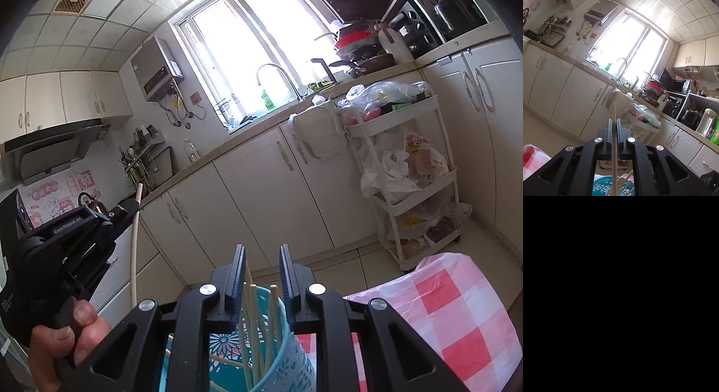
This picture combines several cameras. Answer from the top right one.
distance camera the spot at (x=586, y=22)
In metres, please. Around 1.048 m.
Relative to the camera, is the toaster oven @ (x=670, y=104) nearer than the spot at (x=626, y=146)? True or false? False.
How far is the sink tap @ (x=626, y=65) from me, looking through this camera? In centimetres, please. Around 133.2 cm.
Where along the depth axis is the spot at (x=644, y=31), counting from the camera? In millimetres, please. Around 1458 mm.
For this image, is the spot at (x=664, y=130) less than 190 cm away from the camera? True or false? True.
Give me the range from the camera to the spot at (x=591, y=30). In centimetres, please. Around 113.2 cm.
